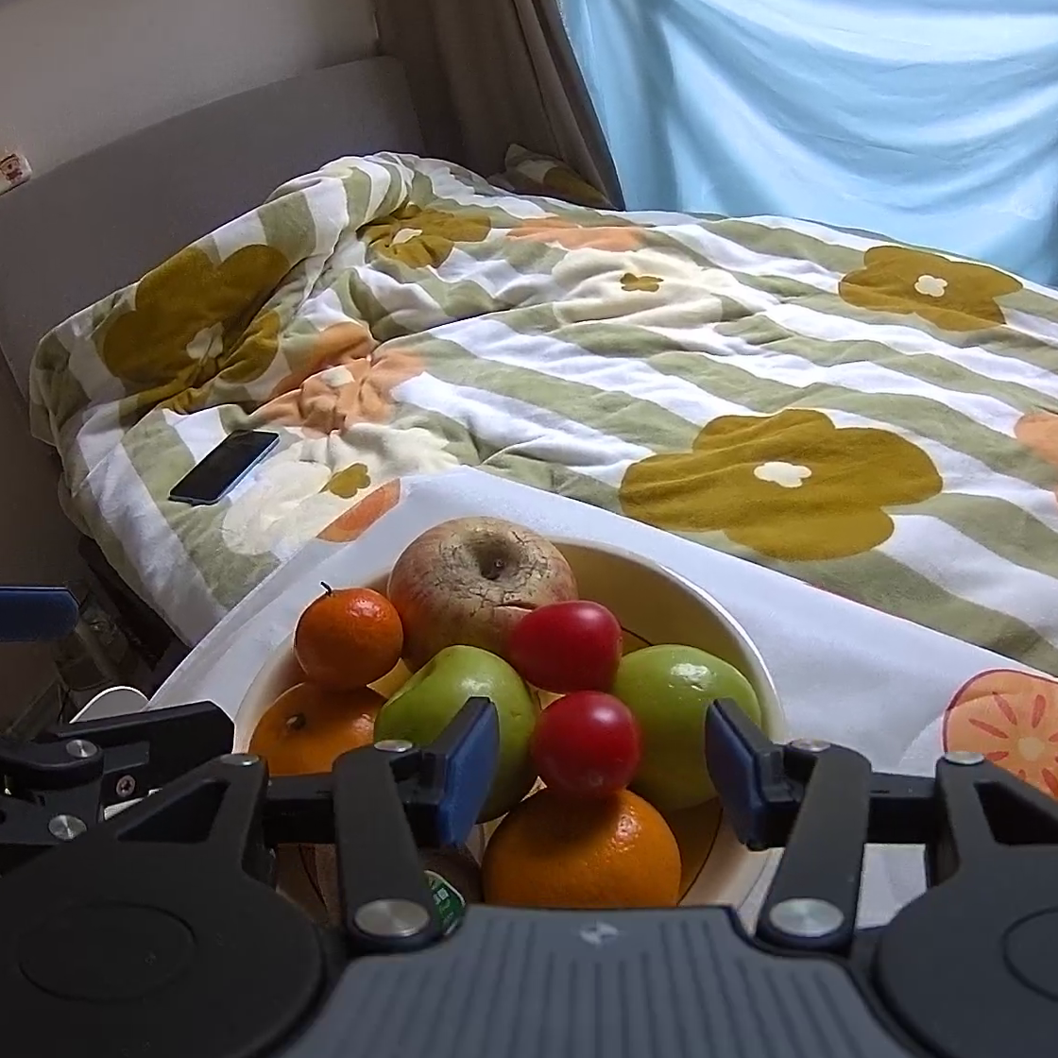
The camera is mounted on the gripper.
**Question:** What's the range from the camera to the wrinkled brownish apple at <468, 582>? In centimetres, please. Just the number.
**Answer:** 24.0

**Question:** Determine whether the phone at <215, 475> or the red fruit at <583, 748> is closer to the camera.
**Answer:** red fruit

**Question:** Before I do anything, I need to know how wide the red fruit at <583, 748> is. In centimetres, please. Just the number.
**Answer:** 3.0

